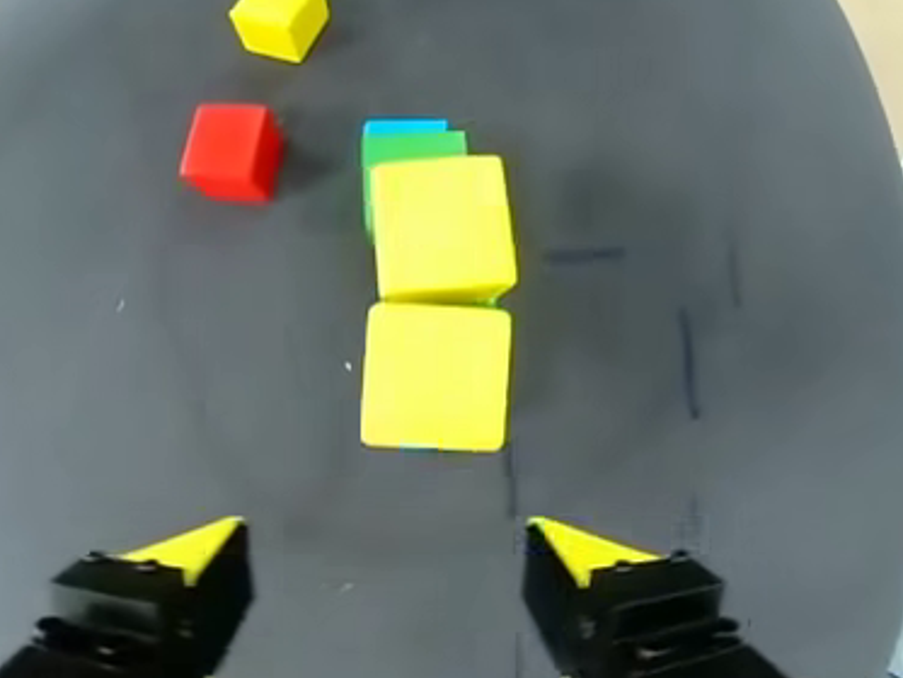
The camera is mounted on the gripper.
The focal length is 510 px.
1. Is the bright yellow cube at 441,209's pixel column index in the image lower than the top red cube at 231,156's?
no
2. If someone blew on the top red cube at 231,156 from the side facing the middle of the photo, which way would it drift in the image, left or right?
left
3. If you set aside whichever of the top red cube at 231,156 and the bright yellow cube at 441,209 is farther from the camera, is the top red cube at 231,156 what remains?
no
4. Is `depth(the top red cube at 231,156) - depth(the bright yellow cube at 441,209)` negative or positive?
positive
